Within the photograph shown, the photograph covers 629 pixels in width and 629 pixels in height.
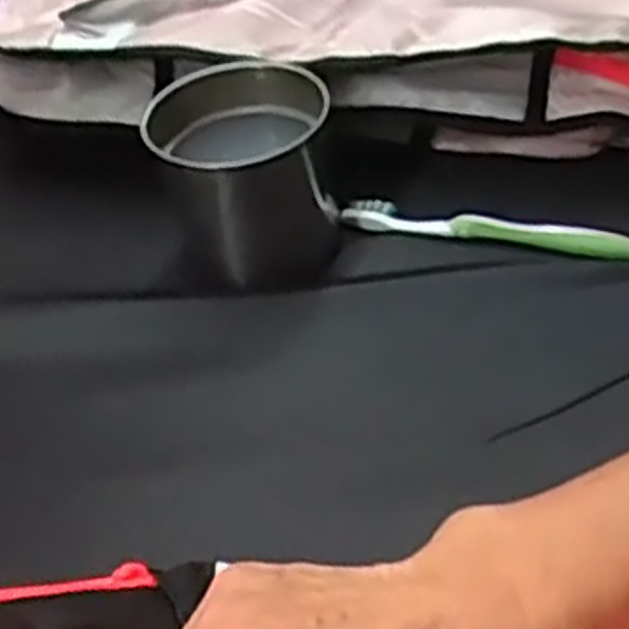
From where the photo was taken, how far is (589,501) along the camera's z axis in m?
0.319

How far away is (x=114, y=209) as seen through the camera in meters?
0.657

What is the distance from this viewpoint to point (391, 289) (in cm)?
58.5

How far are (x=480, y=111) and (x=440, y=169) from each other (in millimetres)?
65

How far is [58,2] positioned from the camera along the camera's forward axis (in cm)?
71.4

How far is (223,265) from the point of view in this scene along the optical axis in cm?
60.1

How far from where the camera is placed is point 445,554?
1.011ft

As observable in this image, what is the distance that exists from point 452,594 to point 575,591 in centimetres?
3.5

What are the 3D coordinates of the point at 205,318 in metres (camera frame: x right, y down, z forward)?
(-0.059, 0.002, 0.580)

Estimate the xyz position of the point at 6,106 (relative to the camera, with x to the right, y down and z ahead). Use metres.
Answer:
(-0.207, -0.140, 0.713)

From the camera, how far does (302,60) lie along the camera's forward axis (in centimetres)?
61.5

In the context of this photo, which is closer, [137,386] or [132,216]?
[137,386]

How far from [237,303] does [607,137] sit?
246mm

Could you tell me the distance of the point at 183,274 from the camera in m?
0.619

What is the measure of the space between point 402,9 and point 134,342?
0.268 m

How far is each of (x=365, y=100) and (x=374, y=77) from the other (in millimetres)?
20

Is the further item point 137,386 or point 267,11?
point 267,11

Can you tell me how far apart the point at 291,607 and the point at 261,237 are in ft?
1.129

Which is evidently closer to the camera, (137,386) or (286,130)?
(137,386)

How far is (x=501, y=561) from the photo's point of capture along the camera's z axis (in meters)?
0.301

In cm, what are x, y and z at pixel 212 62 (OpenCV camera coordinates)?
(-6.1, -15.2, 63.8)
